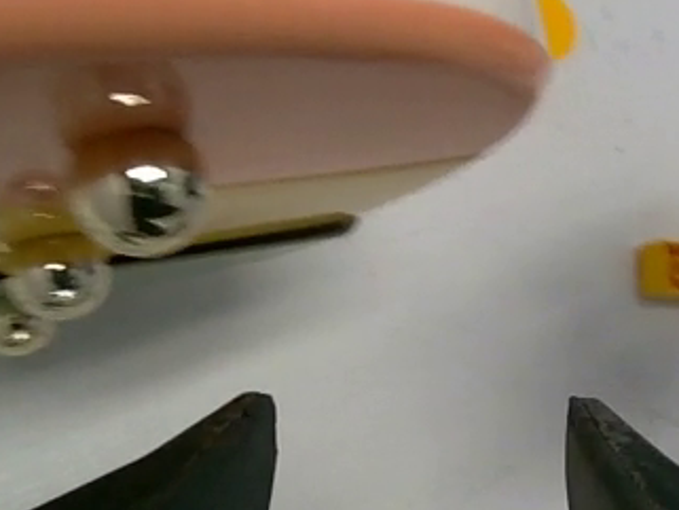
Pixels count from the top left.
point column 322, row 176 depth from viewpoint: 213 mm
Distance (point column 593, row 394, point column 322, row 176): 306 mm
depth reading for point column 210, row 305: 369 mm
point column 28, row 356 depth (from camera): 333 mm
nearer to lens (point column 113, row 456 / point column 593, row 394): point column 113, row 456
